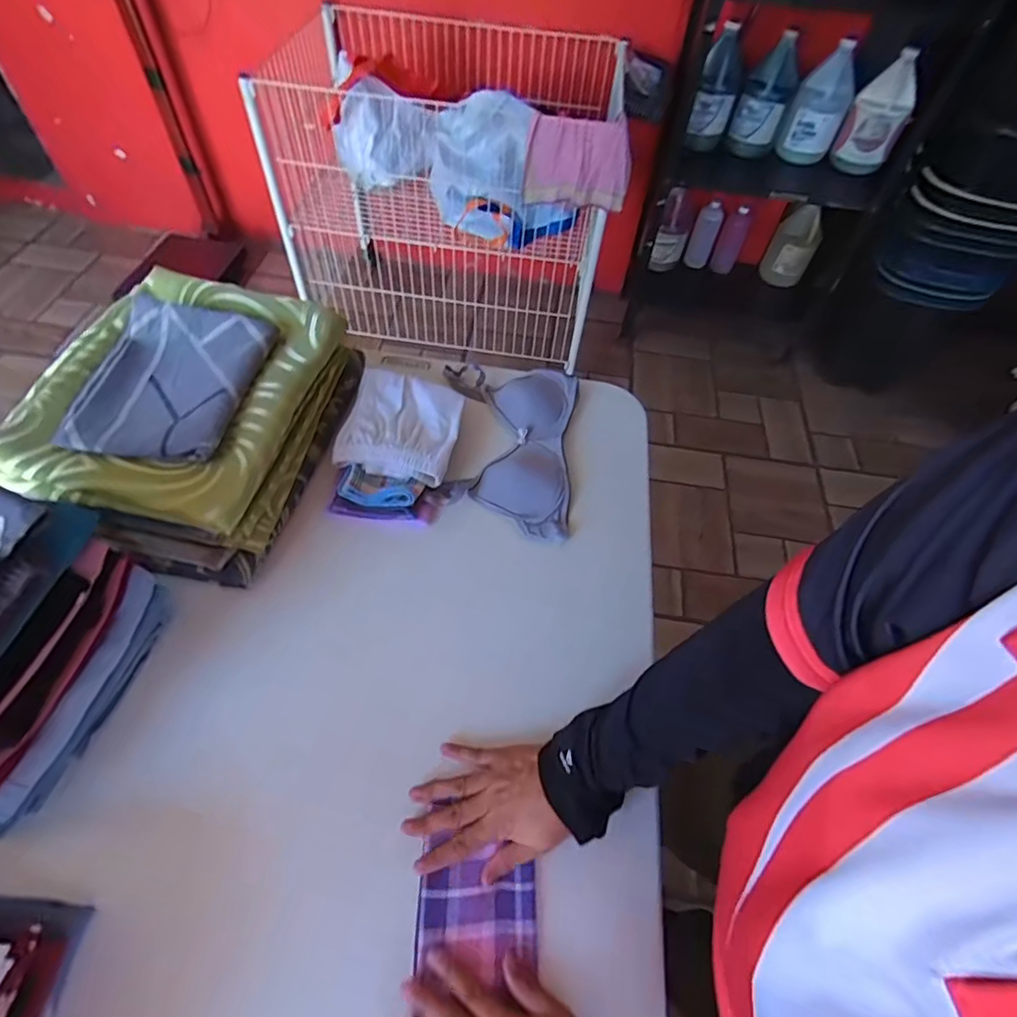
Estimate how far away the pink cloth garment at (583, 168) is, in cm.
127.8
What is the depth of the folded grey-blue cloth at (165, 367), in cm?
61.6
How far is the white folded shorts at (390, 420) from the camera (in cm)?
71.1
